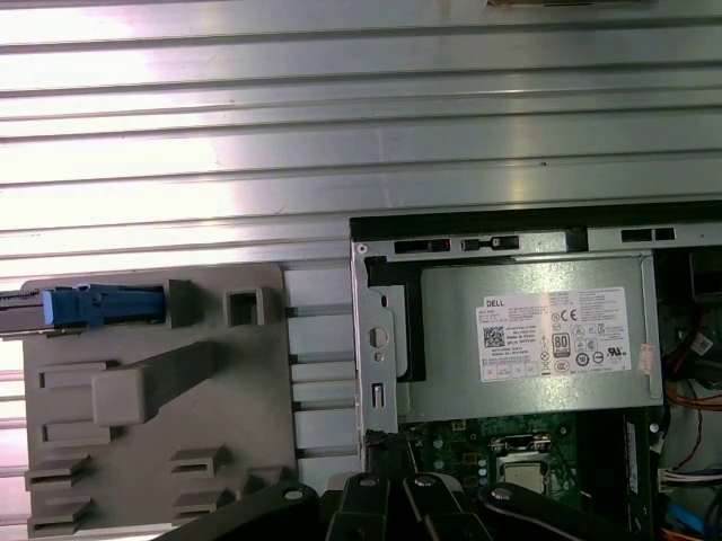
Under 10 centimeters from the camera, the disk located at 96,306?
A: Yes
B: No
B
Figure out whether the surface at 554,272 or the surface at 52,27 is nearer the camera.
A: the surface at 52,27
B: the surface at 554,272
B
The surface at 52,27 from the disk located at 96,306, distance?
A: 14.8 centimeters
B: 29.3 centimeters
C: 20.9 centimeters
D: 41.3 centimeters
B
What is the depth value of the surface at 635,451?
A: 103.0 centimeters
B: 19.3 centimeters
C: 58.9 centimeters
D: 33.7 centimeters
D
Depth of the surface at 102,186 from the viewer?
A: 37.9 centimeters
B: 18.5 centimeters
A
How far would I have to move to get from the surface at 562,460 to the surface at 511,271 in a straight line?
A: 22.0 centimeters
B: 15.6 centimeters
A
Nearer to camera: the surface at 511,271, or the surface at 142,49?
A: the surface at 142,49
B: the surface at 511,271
B
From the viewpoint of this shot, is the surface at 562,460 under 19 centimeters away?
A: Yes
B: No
B
